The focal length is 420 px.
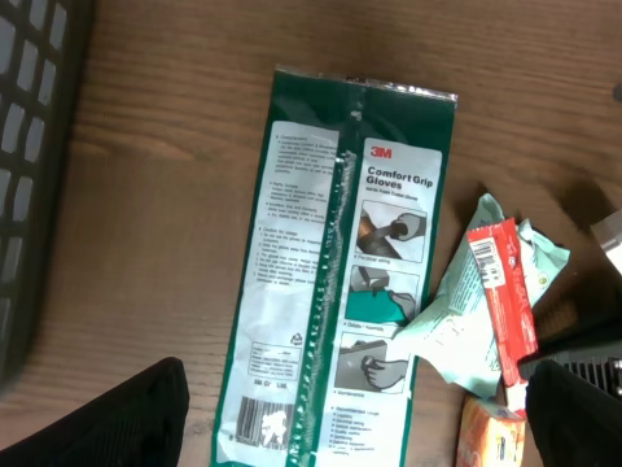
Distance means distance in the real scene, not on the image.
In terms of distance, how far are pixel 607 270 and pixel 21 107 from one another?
1.341 feet

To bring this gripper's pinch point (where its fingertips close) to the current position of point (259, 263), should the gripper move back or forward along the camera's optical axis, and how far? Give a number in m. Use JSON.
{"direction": "forward", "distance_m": 0.200}

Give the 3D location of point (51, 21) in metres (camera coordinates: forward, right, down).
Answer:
(0.269, -0.155, -0.127)

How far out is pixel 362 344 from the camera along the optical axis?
289 mm

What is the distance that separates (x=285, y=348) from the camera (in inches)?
11.35

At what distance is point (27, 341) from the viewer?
29.4cm

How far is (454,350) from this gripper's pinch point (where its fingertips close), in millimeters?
206

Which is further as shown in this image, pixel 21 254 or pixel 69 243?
pixel 69 243

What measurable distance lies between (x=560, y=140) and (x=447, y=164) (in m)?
0.097

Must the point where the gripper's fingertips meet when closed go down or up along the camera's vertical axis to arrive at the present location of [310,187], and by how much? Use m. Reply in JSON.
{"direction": "up", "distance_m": 0.066}

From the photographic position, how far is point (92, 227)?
1.018 ft

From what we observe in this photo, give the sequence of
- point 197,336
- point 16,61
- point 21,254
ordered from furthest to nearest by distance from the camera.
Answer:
point 197,336 > point 21,254 > point 16,61

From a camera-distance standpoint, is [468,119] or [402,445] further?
[468,119]

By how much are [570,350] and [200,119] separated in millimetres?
299

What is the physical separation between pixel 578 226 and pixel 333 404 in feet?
0.754

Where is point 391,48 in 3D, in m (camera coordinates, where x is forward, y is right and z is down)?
(0.320, 0.063, -0.143)

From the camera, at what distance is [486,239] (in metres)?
0.272

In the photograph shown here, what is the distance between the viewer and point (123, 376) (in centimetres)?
30.2

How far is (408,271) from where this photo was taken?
0.295 meters

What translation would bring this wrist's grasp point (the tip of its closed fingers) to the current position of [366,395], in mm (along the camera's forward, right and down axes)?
(192, 29, 77)

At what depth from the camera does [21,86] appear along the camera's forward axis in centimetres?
24.9

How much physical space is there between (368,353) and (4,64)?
0.876 feet

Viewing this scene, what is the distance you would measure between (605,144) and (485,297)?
0.170m

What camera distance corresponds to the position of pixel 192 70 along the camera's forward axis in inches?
12.57

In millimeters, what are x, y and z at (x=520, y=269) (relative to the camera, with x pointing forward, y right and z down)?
(274, 143, 24)

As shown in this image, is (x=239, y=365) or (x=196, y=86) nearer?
(x=239, y=365)

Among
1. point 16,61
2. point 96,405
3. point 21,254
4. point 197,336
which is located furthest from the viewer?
point 197,336
